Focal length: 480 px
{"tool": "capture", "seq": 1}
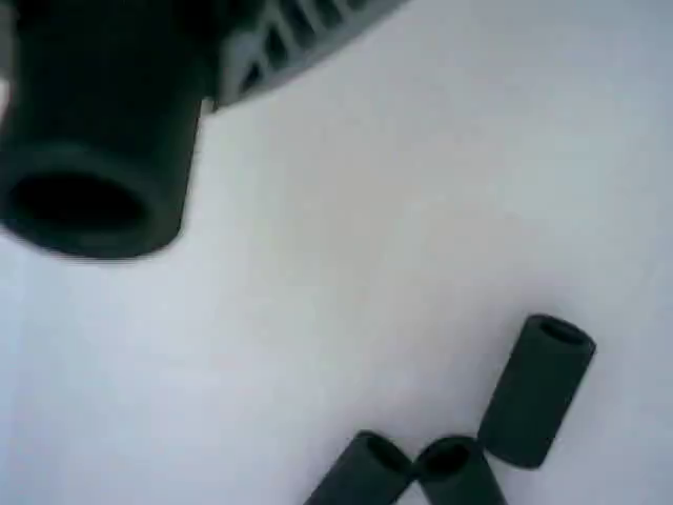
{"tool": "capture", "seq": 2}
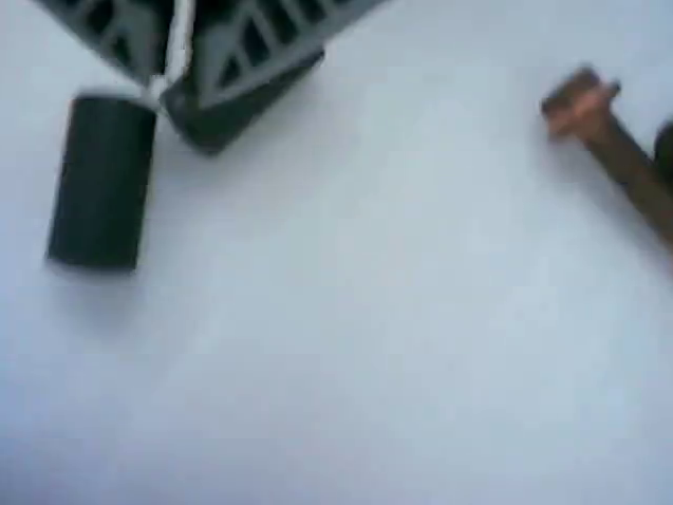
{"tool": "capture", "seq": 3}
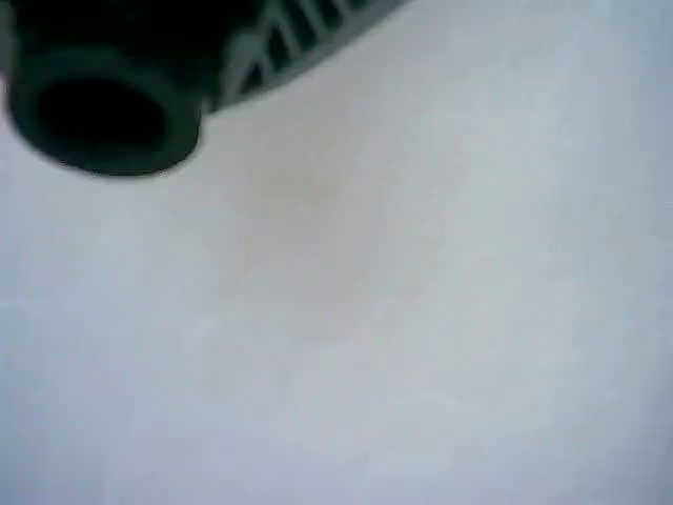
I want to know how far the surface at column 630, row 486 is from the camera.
20.6 centimeters

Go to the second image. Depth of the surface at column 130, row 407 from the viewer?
25.5 centimeters

